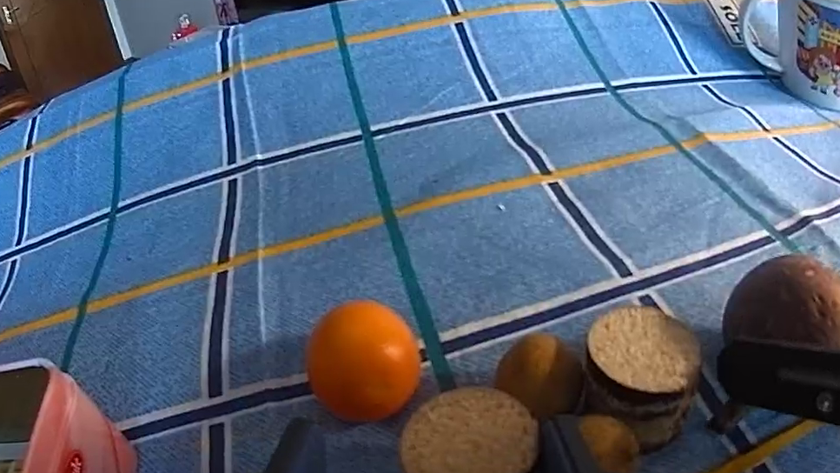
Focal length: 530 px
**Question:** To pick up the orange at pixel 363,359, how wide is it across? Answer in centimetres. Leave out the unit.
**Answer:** 3.4

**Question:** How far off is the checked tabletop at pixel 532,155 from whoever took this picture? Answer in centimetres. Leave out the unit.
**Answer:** 25.6

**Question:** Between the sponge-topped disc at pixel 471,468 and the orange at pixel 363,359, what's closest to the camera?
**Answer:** sponge-topped disc

